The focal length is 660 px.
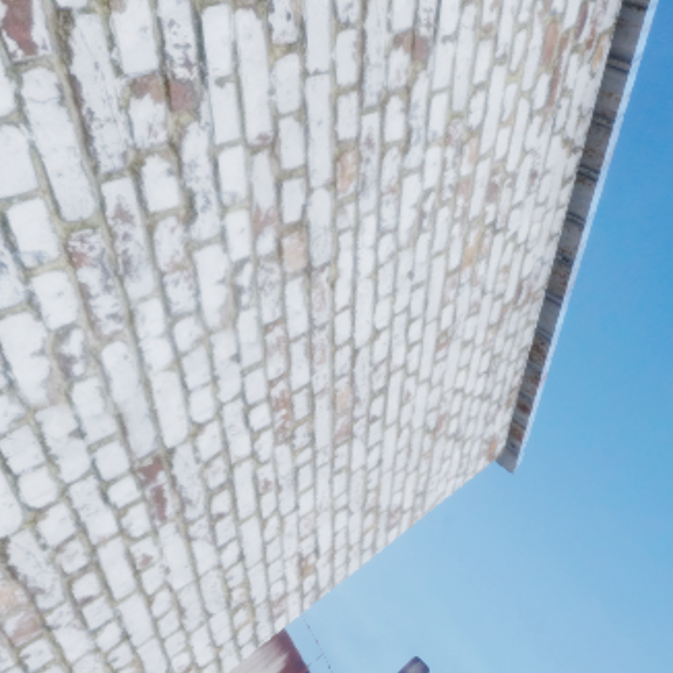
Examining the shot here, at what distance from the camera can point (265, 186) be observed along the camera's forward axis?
490 cm

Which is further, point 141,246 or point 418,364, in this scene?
point 418,364

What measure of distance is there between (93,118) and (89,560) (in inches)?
136

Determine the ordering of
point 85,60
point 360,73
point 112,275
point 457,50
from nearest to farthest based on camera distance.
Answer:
1. point 85,60
2. point 112,275
3. point 360,73
4. point 457,50

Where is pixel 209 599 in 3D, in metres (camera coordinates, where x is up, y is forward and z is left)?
(-2.80, 7.03, 1.30)

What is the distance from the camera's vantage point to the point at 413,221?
6.19 metres

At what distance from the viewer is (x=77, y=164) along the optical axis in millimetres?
4006

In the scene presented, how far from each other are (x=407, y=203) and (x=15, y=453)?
11.8 feet

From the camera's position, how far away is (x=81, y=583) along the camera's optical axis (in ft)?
18.5

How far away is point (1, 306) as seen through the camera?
13.5ft

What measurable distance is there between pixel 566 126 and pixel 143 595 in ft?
21.0

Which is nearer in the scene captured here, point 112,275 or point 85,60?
point 85,60

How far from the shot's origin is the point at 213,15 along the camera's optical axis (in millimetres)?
4091

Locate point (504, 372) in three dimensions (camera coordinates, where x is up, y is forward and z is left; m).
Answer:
(-0.54, 9.26, -2.46)

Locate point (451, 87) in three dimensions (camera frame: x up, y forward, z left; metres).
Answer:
(2.05, 5.64, -0.99)

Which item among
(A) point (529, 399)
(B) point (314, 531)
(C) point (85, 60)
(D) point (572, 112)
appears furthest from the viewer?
(A) point (529, 399)

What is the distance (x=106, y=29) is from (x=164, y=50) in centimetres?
32

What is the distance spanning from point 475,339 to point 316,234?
3407 millimetres

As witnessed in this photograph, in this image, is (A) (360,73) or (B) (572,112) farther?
(B) (572,112)

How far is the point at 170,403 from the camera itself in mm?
5311

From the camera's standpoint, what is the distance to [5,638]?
5381 millimetres

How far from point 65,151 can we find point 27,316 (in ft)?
3.26

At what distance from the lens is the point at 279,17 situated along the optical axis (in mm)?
4355
